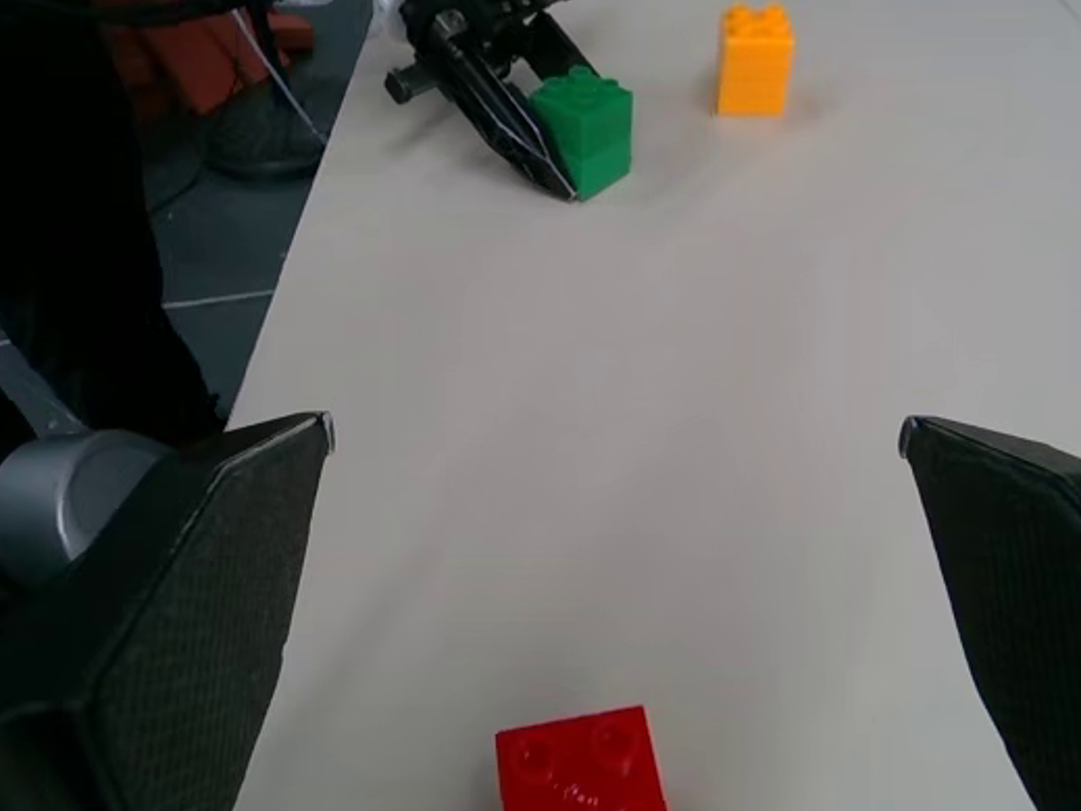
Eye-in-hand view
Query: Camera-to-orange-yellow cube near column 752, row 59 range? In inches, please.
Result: 14.1
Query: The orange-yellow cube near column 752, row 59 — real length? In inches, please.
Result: 1.8
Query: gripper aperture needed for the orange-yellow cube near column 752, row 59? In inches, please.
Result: 1.2
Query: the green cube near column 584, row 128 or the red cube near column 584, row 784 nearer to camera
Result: red cube
